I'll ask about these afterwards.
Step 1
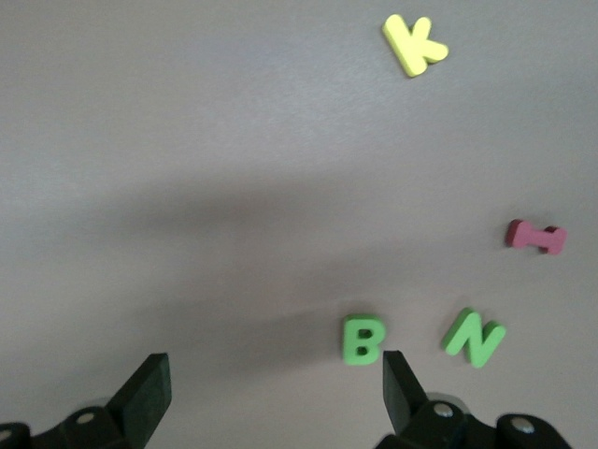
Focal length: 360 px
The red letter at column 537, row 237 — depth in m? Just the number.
0.216
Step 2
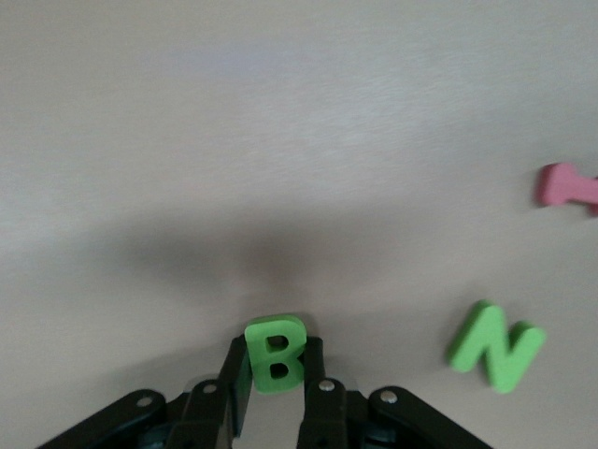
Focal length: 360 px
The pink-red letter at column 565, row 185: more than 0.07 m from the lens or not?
Yep
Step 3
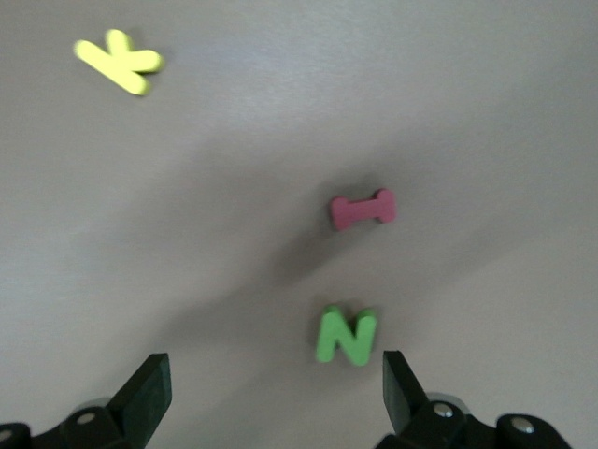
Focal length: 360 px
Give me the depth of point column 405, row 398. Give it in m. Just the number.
0.115
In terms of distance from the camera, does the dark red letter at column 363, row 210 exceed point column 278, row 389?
Nope
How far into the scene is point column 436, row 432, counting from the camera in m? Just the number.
0.094
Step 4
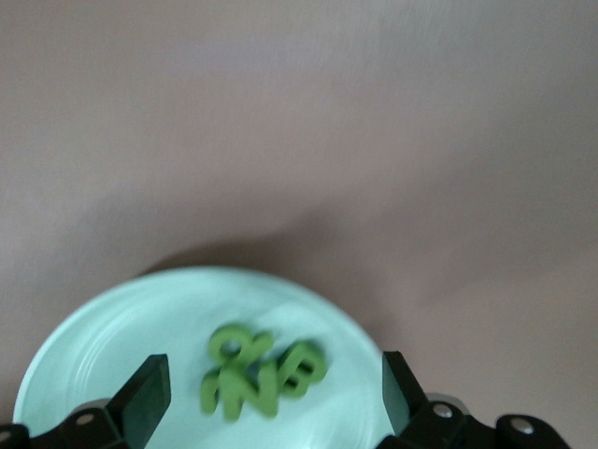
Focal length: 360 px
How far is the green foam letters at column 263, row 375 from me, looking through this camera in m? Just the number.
0.190
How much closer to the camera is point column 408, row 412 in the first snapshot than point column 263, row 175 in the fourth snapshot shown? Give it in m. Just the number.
0.071
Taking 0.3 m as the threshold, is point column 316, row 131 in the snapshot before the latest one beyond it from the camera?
Nope
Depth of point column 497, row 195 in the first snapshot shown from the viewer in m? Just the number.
0.217
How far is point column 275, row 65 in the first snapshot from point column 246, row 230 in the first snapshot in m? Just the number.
0.093
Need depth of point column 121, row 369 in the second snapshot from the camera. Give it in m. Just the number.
0.157
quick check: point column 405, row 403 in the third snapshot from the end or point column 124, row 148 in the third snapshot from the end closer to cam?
point column 405, row 403 in the third snapshot from the end
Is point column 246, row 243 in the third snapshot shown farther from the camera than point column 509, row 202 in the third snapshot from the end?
Yep
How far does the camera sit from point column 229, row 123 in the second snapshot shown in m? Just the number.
0.145
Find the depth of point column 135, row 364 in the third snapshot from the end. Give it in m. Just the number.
0.157
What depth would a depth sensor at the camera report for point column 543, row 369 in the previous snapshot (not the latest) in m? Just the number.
0.220
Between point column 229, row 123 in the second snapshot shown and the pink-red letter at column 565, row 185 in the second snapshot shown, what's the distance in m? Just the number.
0.137
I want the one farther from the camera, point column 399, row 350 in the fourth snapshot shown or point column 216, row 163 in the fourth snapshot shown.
point column 399, row 350 in the fourth snapshot shown
